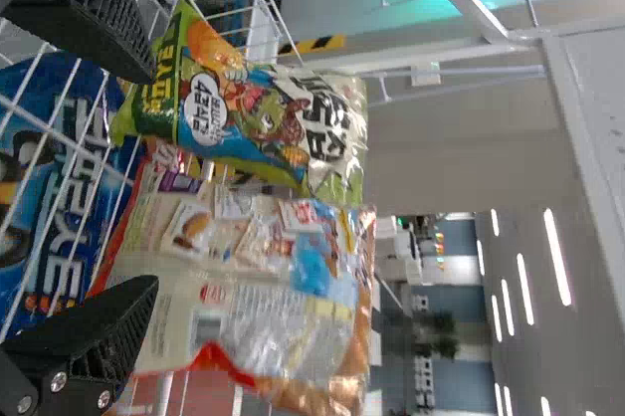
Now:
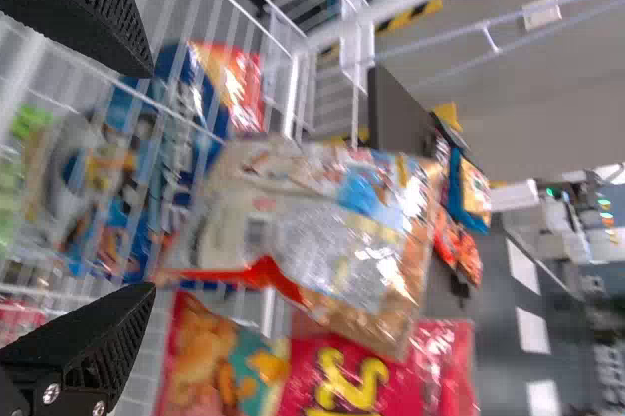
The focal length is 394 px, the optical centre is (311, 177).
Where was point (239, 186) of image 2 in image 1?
[175, 267]
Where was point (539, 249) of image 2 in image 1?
[385, 271]
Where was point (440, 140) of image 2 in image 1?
hidden
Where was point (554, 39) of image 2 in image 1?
[433, 100]
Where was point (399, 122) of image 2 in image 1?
hidden
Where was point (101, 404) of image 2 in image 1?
on the gripper
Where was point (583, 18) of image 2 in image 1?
[457, 89]
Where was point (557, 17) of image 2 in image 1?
[437, 83]
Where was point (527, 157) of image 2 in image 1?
[395, 197]
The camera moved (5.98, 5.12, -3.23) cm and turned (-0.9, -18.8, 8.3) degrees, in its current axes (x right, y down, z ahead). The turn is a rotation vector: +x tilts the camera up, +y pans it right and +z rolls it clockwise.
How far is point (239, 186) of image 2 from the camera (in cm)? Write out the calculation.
In image 1: (175, 267)
Lens distortion: small
Without the rotation = (175, 267) rotated by (0.9, 18.8, -8.3) degrees = (322, 265)
Disparity in x = 322 - 239 = 83 px
Pixels from centre = 322 - 311 = 11 px
Depth = (focal length * move right - pixels from centre * move ahead) / disparity = (394 * 5.98 - 11 * (-3.23)) / 83 = (2356.12 - (-35.53)) / 83 = 2391.65 / 83 = 28.8 cm
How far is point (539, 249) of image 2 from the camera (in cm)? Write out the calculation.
In image 1: (385, 271)
Lens distortion: small
Without the rotation = (385, 271) rotated by (0.9, 18.8, -8.3) degrees = (547, 253)
Disparity in x = 547 - 539 = 8 px, too small to triangulate
Depth by eye ~ 589.5 cm
